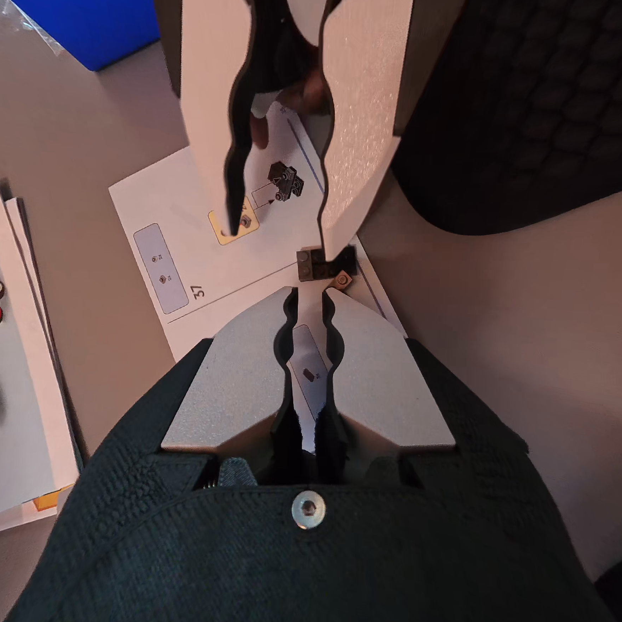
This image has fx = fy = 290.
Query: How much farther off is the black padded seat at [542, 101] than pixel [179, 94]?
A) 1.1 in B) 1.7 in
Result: A
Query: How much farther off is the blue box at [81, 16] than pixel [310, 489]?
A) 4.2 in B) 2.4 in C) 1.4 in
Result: A
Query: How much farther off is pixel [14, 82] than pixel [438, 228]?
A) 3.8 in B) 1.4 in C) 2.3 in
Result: B
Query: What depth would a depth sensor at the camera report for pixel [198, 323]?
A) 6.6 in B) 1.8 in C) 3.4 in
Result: A
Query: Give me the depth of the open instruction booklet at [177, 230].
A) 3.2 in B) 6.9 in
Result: B
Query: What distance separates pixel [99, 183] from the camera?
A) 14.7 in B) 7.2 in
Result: B
